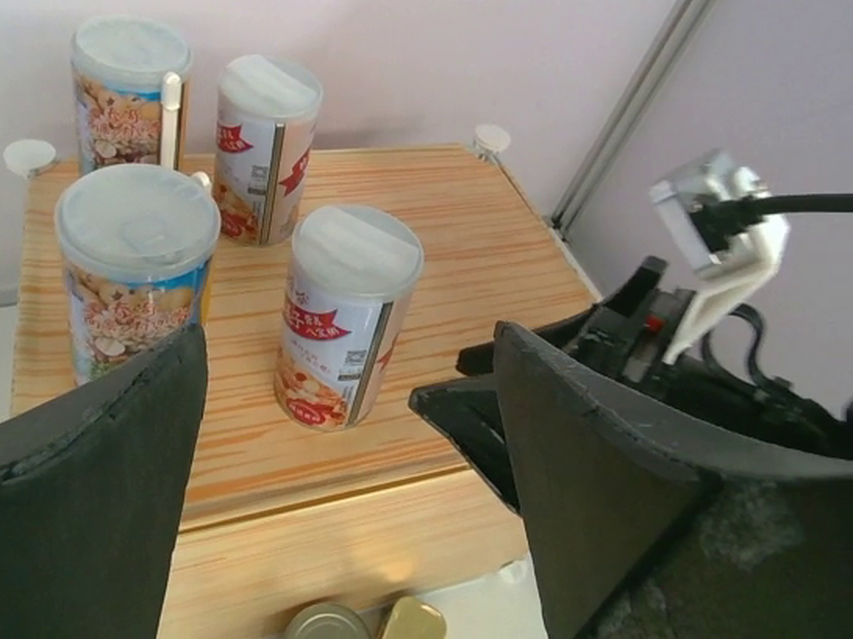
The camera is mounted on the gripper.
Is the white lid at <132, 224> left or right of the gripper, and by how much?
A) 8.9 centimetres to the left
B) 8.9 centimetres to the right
A
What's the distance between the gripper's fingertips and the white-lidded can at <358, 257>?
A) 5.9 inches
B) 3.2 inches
A
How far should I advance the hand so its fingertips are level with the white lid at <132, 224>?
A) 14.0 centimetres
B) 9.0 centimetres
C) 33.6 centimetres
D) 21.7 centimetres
B
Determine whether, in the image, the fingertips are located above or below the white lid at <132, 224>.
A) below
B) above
A
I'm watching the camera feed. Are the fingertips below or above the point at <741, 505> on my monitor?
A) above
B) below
A
